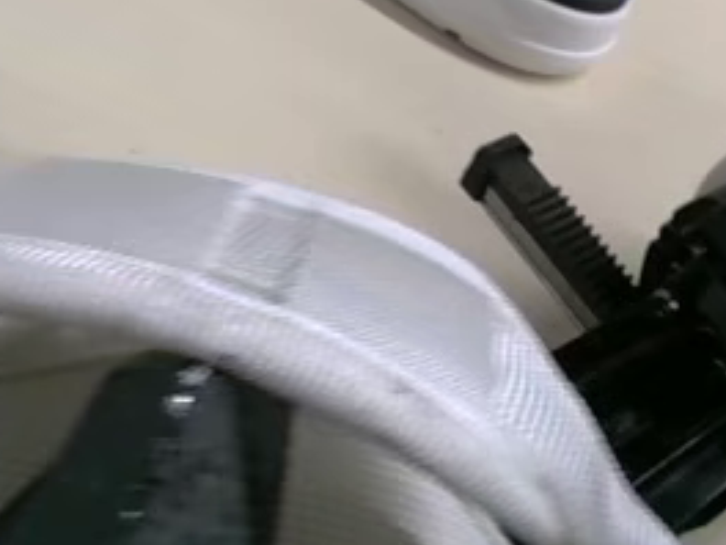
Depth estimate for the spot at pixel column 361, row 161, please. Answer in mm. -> The distance between the lens and the spot at pixel column 361, row 161 is 262 mm.
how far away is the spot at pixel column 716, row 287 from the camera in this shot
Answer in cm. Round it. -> In this image, the depth of the spot at pixel column 716, row 287 is roughly 16 cm.
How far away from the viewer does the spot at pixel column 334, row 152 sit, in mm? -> Seen from the camera, the spot at pixel column 334, row 152 lies at a depth of 259 mm.
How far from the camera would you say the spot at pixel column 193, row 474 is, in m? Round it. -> The distance between the lens and the spot at pixel column 193, row 474 is 0.08 m.
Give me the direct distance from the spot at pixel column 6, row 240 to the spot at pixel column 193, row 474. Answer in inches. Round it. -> From the spot at pixel column 6, row 240 to the spot at pixel column 193, row 474 it is 1 in.
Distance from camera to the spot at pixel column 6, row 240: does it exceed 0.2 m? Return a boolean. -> False
